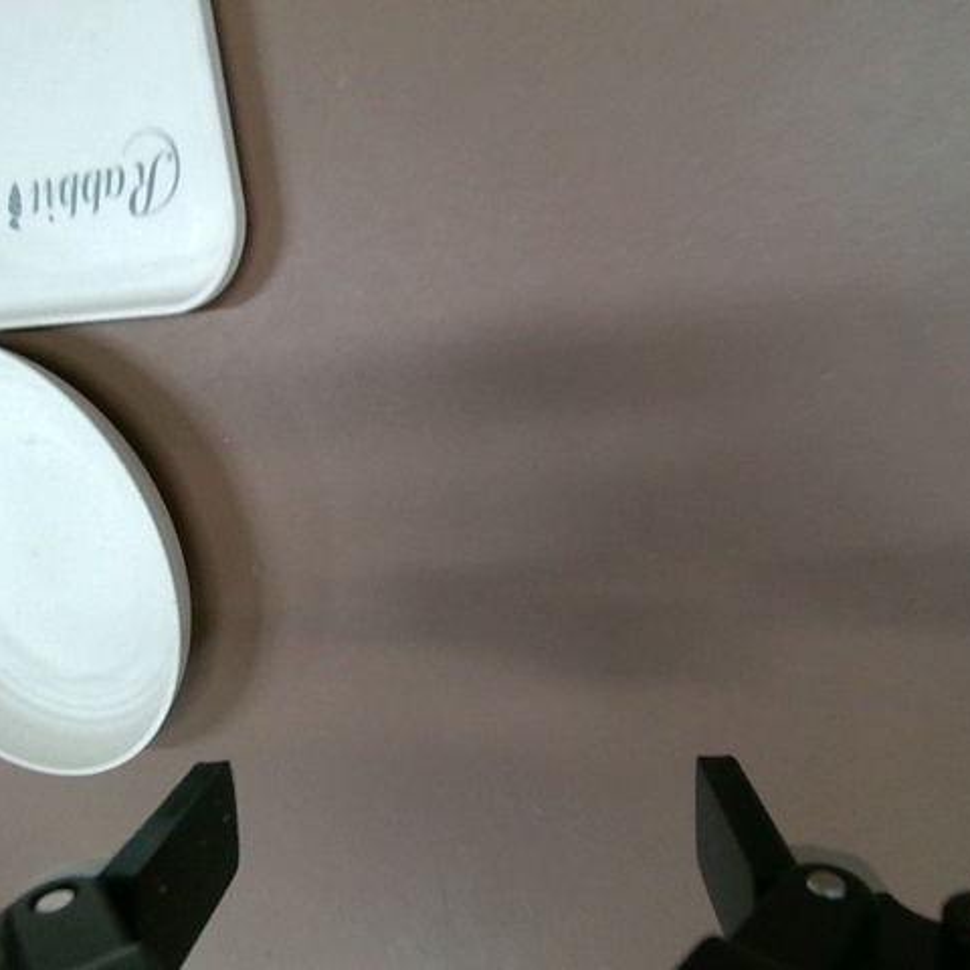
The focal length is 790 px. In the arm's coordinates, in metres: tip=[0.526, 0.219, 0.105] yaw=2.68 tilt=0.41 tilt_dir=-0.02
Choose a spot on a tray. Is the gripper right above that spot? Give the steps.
Tray: pixel (29, 162)
Spot straight below the gripper: (598, 582)
Offset right in the image ≈ -0.218 m
Offset up in the image ≈ 0.141 m
Image right, in the arm's axes = (cos(yaw), sin(yaw)) = (cos(2.68), sin(2.68)) = (-0.895, 0.445)
Image up, in the arm's axes = (-sin(yaw), cos(yaw)) = (-0.445, -0.895)
Move = offset right × image right + offset up × image up = -0.218 × (-0.895, 0.445) + 0.141 × (-0.445, -0.895) = (0.132, -0.223) m
Target = tip + move = (0.526, 0.219) + (0.132, -0.223) = (0.658, -0.004) m
Distance to move = √(0.132² + (-0.223)²) = 0.259 m
Lined up (within 0.02 m)? 0.259 ≥ 0.02, so no
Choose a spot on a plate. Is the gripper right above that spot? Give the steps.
Plate: pixel (7, 556)
Spot straight below the gripper: (598, 582)
Offset right in the image ≈ -0.280 m
Offset up in the image ≈ -0.025 m, ignoring height (the point only appears above the landing spot because of the viewpoint)
Image right, in the arm's axes = (cos(yaw), sin(yaw)) = (cos(2.68), sin(2.68)) = (-0.895, 0.445)
Image up, in the arm's axes = (-sin(yaw), cos(yaw)) = (-0.445, -0.895)
Move = offset right × image right + offset up × image up = -0.280 × (-0.895, 0.445) + (-0.025) × (-0.445, -0.895) = (0.262, -0.102) m
Target = tip + move = (0.526, 0.219) + (0.262, -0.102) = (0.788, 0.117) m
Distance to move = √(0.262² + (-0.102)²) = 0.281 m
Lined up (within 0.02 m)? 0.281 ≥ 0.02, so no
